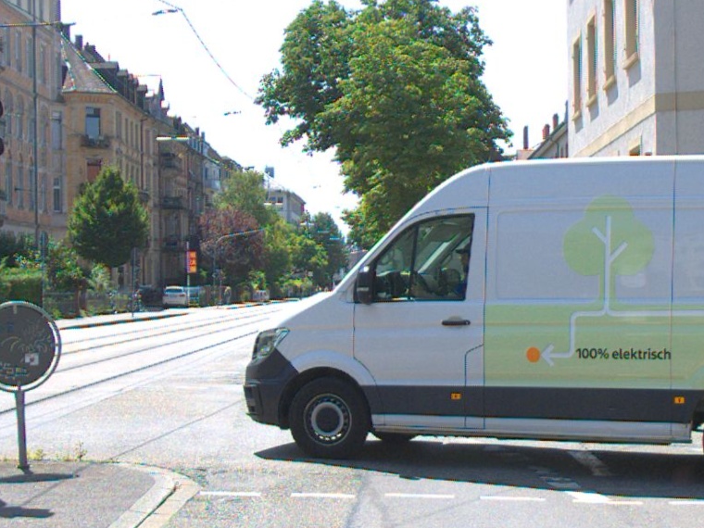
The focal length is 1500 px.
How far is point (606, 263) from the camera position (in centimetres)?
1225

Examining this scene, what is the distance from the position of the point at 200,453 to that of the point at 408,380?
2061mm

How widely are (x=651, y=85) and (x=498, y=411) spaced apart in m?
12.2

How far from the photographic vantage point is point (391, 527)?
9.60 meters

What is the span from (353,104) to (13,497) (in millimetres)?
43296

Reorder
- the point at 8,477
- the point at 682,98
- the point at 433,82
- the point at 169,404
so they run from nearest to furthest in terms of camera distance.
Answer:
1. the point at 8,477
2. the point at 169,404
3. the point at 682,98
4. the point at 433,82

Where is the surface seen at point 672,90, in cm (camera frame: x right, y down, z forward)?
(498, -257, 2311)

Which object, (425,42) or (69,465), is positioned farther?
(425,42)

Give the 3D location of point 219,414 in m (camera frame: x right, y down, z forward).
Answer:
(-1.59, 1.72, 17.96)

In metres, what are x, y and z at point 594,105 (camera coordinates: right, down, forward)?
(4.93, -3.08, 30.30)

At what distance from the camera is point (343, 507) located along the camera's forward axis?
10546mm

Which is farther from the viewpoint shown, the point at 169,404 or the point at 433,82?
the point at 433,82

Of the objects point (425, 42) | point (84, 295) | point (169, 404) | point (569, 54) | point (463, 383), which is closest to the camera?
point (463, 383)

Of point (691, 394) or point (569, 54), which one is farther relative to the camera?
point (569, 54)

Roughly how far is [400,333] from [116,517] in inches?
148

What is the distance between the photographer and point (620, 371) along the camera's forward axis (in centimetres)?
1213

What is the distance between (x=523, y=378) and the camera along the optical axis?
12.5 meters

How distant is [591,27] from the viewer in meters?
31.2

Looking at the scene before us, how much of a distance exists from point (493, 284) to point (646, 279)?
1331 millimetres

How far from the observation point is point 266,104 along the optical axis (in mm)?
61126

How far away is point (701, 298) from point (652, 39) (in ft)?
39.7

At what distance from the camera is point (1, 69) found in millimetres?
80135

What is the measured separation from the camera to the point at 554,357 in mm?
12405
